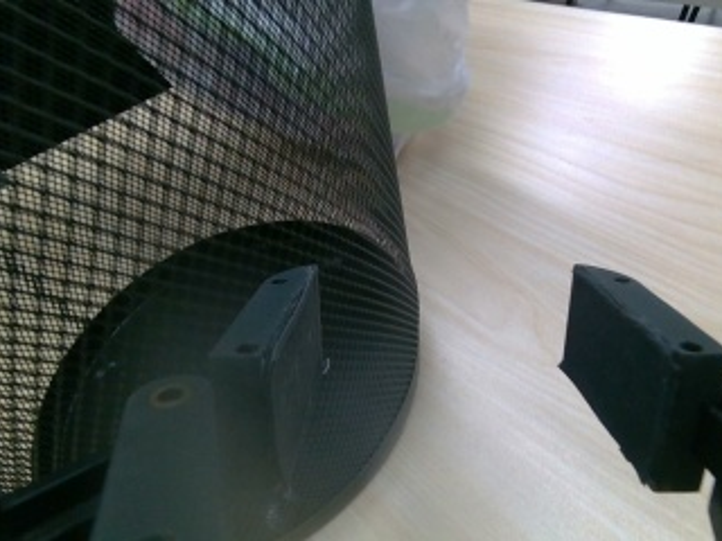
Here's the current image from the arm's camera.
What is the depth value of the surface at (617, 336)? 80 mm
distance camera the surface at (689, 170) 285 mm
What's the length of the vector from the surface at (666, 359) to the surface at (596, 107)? 343 mm
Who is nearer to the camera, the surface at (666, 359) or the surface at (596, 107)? The surface at (666, 359)
